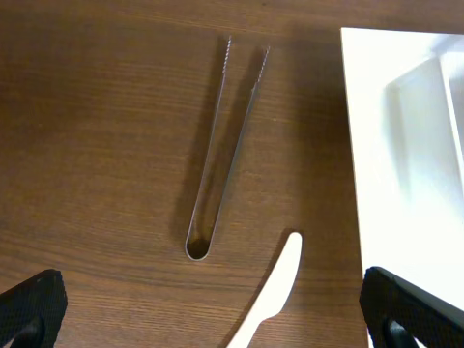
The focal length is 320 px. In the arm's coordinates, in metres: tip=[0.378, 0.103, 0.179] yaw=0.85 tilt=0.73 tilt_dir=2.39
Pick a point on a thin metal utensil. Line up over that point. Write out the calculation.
Thin metal utensil: pixel (196, 246)
Where the gripper would land: (208, 270)
Error right in the picture ≈ -0.011 m
Error up in the picture ≈ 0.022 m
Picture right, in the arm's axes = (cos(yaw), sin(yaw)) = (cos(0.85), sin(0.85)) = (0.660, 0.751)
Picture up, in the arm's axes = (-sin(yaw), cos(yaw)) = (-0.751, 0.660)
Move = error right · picture right + error up · picture up = -0.011 · (0.660, 0.751) + 0.022 · (-0.751, 0.660) = (-0.024, 0.006) m
New position = tip + move = (0.378, 0.103) + (-0.024, 0.006) = (0.354, 0.109) m
Length of the move = √((-0.024)² + 0.006²) = 0.025 m
Already lined up (within 0.02 m)? 0.025 ≥ 0.02, so no
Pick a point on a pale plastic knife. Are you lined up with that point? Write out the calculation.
Pale plastic knife: pixel (267, 307)
Where the gripper would land: (208, 270)
Error right in the picture ≈ 0.051 m
Error up in the picture ≈ -0.031 m
Picture right, in the arm's axes = (cos(yaw), sin(yaw)) = (cos(0.85), sin(0.85)) = (0.660, 0.751)
Picture up, in the arm's axes = (-sin(yaw), cos(yaw)) = (-0.751, 0.660)
Move = error right · picture right + error up · picture up = 0.051 · (0.660, 0.751) + (-0.031) · (-0.751, 0.660) = (0.057, 0.018) m
New position = tip + move = (0.378, 0.103) + (0.057, 0.018) = (0.435, 0.121) m
Length of the move = √(0.057² + 0.018²) = 0.060 m
Lined up (within 0.02 m)? 0.060 ≥ 0.02, so no
